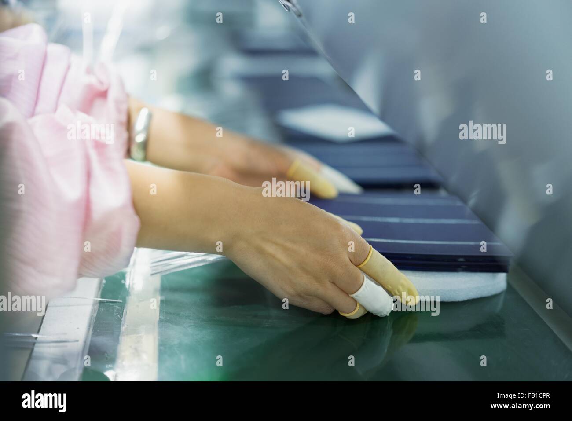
The camera sees the white foam pad at a depth of 69 centimetres.
The depth of the white paper is 101 centimetres.
